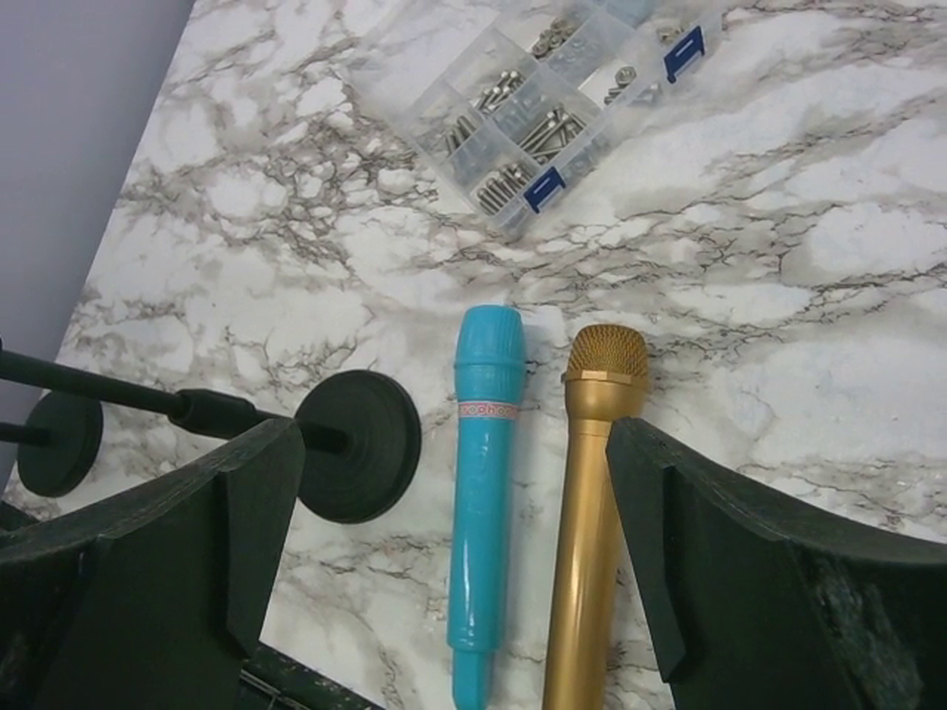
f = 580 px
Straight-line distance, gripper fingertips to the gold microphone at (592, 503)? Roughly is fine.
182 millimetres

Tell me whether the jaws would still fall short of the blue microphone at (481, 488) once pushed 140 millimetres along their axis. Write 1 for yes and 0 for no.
0

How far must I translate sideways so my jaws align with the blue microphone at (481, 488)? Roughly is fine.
Right 9 millimetres

